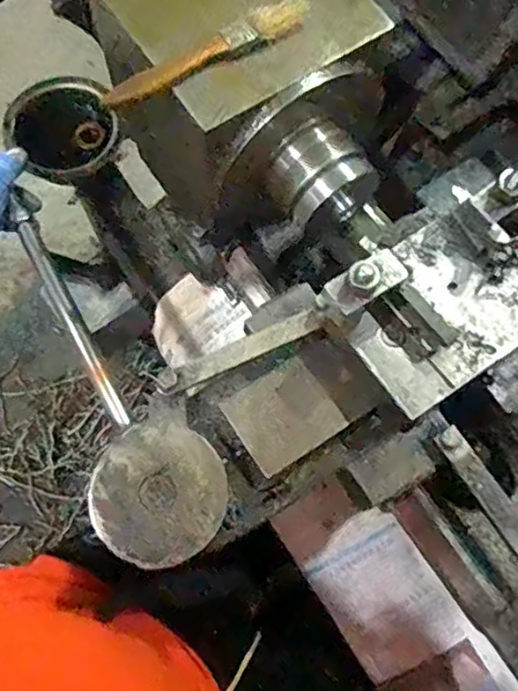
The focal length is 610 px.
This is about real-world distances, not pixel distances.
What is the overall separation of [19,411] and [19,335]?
0.579ft

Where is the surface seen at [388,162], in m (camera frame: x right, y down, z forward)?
(0.152, -0.217, 0.731)

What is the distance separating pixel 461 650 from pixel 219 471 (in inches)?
10.69

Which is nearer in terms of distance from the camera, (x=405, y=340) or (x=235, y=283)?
(x=405, y=340)

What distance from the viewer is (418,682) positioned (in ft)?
1.78

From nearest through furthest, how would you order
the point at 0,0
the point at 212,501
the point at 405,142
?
the point at 212,501 → the point at 0,0 → the point at 405,142

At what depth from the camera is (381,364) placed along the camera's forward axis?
0.45 metres

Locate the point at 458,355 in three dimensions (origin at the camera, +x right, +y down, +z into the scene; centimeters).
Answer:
(14.2, 0.7, 44.9)

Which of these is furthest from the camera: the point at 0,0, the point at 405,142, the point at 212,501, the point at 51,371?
the point at 51,371

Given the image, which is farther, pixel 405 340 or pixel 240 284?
pixel 240 284

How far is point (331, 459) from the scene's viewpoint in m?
0.48

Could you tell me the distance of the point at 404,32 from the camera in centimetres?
64.4

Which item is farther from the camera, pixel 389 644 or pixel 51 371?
pixel 51 371

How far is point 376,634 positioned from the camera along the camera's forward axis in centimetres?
55.8

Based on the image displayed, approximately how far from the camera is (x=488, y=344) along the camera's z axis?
0.45 metres

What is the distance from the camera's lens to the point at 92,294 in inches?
28.53

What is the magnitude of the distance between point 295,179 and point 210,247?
139 mm

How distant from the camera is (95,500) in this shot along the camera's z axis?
443 millimetres

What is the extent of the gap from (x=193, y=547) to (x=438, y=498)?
20.4cm

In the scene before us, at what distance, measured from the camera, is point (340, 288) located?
418mm

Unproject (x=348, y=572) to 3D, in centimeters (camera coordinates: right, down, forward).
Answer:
(8.1, 20.7, 57.4)

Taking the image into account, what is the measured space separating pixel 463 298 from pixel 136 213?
40.4 centimetres

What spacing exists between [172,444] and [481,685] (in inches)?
12.96
